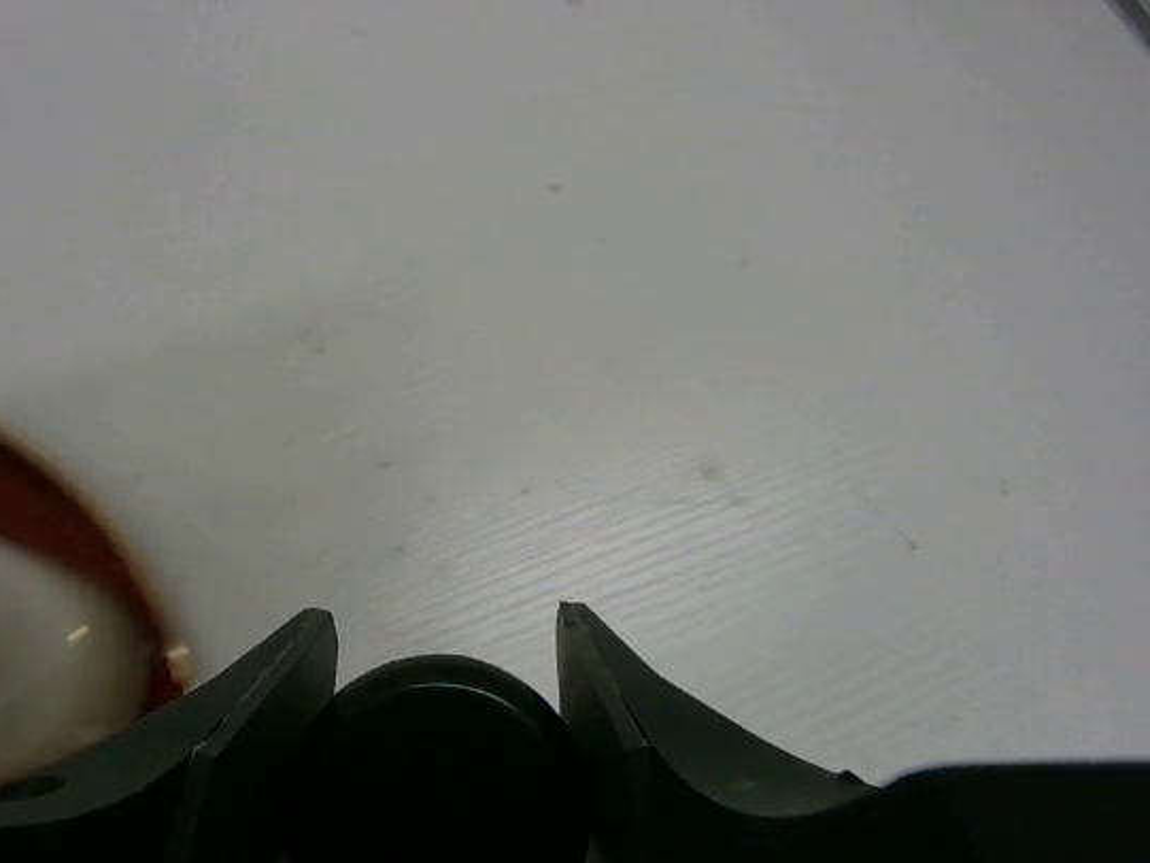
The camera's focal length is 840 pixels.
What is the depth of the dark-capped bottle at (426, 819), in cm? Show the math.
Physical size ≈ 3.6 cm
Opposite edges: (290, 819), (585, 819)
Size in the image = 585 - 290 = 295 px
Distance from the camera = focal length * physical size / size in the image = 840 * 3.6 / 295 = 10.3 cm
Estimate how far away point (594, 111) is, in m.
0.32
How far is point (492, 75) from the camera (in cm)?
32.2
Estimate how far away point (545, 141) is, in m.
0.31
